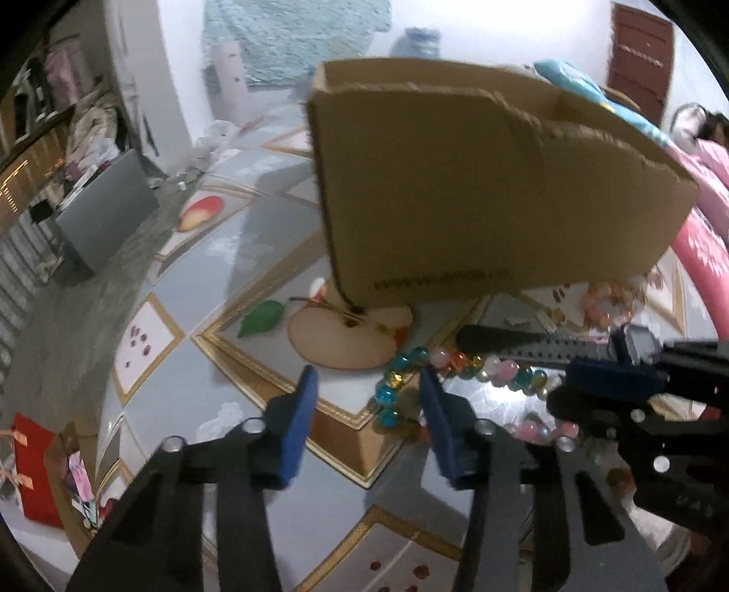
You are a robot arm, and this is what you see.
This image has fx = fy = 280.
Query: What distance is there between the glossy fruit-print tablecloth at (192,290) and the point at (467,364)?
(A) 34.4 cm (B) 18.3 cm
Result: (B)
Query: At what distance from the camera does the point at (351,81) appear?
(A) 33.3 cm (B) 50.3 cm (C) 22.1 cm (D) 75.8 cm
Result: (C)
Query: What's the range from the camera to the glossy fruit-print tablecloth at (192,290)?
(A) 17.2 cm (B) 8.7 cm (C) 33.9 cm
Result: (A)
